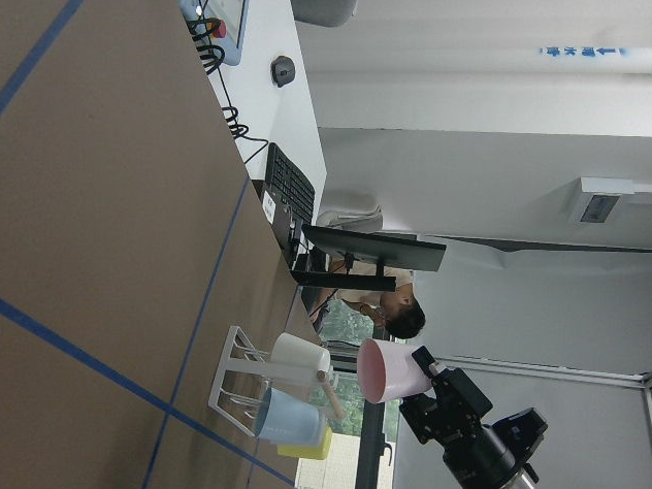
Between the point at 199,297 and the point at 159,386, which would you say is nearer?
the point at 159,386

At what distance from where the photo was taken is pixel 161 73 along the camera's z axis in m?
0.552

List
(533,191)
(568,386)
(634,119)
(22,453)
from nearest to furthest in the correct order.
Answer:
(22,453) → (568,386) → (634,119) → (533,191)

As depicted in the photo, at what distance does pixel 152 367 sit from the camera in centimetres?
57.6

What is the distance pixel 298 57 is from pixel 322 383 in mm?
1014

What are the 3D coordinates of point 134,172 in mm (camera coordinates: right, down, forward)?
(-206, -77, 516)

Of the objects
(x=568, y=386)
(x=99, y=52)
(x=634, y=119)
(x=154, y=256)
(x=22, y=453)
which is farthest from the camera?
(x=634, y=119)

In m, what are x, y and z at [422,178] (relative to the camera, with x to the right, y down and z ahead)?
(0.534, -0.362, 2.657)

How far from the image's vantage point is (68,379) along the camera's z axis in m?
0.440

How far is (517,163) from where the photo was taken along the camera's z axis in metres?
2.439

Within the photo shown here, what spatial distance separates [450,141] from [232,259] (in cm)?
184.9

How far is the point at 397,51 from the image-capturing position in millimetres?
2518

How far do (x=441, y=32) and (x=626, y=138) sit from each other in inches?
41.27

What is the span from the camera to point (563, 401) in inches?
64.35

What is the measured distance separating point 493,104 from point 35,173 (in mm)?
2318

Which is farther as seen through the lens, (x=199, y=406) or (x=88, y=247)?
(x=199, y=406)

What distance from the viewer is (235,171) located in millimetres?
776

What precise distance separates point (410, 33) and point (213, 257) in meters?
2.245

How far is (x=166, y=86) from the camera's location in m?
0.563

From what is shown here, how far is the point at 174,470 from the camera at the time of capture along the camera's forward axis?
0.645 meters

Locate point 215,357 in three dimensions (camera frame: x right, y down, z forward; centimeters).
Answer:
(-17.3, 17.6, 74.6)

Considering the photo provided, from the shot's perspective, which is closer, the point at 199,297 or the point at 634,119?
the point at 199,297

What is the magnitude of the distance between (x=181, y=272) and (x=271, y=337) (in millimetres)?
422
